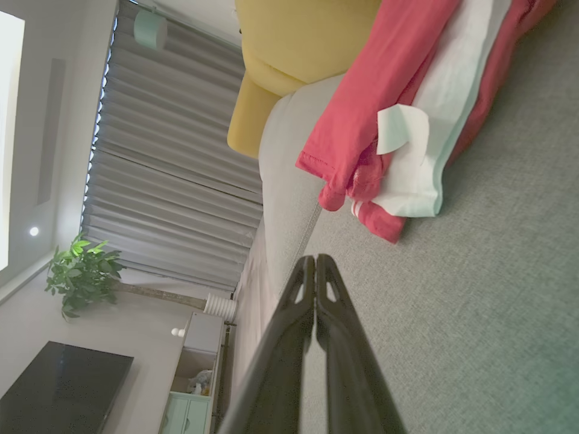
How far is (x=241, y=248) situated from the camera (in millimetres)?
4060

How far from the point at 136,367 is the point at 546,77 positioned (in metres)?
3.33

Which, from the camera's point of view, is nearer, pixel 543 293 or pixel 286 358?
pixel 286 358

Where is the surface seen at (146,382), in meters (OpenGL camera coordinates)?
(-1.276, -1.473, -2.599)

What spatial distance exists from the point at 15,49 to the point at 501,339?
11.403 feet

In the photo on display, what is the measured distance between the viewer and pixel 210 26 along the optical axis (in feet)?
9.31

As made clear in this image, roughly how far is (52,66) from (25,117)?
1.794 feet

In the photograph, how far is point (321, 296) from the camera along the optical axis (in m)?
0.08

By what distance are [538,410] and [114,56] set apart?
161.15 inches

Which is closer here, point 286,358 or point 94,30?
point 286,358

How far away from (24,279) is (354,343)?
13.900 ft

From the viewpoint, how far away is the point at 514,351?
0.362 ft

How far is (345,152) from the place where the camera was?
206 millimetres

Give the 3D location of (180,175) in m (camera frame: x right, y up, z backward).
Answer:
(-1.295, 0.487, -3.702)

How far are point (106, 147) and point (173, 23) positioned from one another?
152.4 cm

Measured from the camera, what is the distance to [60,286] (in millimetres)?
3111

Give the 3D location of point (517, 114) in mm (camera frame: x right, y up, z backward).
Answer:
(117, 53, -146)

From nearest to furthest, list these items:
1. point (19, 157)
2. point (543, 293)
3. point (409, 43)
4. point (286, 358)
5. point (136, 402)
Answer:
point (286, 358) < point (543, 293) < point (409, 43) < point (136, 402) < point (19, 157)

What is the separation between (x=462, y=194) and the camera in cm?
16.3

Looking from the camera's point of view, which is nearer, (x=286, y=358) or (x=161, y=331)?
(x=286, y=358)

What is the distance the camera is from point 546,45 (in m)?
0.14

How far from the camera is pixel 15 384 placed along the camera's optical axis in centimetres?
214.6

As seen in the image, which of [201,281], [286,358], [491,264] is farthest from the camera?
[201,281]
